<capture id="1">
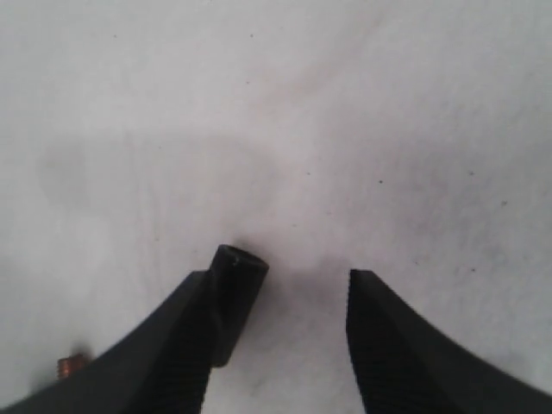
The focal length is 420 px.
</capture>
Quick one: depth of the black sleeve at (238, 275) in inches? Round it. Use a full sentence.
From where the picture was taken, the black sleeve at (238, 275) is about 5 inches away.
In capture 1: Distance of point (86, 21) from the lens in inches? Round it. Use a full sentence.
Seen from the camera, point (86, 21) lies at a depth of 7 inches.
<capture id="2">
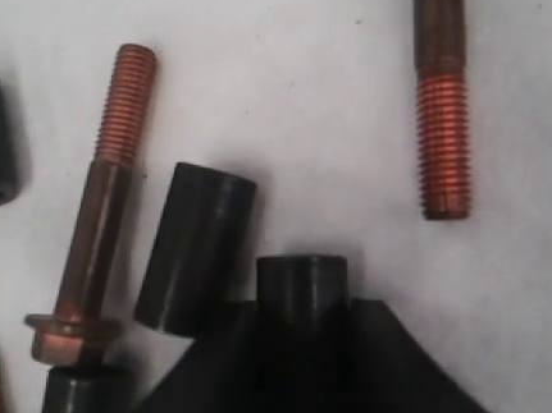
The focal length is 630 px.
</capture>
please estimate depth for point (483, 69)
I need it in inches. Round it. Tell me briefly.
Judging by eye, point (483, 69) is 5 inches from the camera.
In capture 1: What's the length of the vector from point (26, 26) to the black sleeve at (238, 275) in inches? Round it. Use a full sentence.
The real-world distance between point (26, 26) and the black sleeve at (238, 275) is approximately 6 inches.
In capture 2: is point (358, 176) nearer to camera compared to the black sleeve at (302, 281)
No
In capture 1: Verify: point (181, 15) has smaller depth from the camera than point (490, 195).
No
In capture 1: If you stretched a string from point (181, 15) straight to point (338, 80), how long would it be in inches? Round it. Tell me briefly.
The straight-line distance between point (181, 15) and point (338, 80) is 3 inches.
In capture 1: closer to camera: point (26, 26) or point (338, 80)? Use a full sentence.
From the camera's viewpoint, the closer of point (26, 26) and point (338, 80) is point (338, 80).
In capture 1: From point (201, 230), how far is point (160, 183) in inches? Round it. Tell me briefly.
The 3D distance between point (201, 230) and point (160, 183) comes to 1 inch.
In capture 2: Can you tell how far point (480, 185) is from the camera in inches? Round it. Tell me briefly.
Point (480, 185) sits 5 inches from the camera.
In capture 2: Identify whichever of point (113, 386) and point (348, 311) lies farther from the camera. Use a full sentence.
Ranking point (113, 386) and point (348, 311) by depth, the farther comes out as point (113, 386).
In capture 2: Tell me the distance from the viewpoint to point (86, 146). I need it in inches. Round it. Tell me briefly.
The image puts point (86, 146) at a depth of 6 inches.
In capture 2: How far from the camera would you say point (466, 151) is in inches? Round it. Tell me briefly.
The distance between the lens and point (466, 151) is 5 inches.
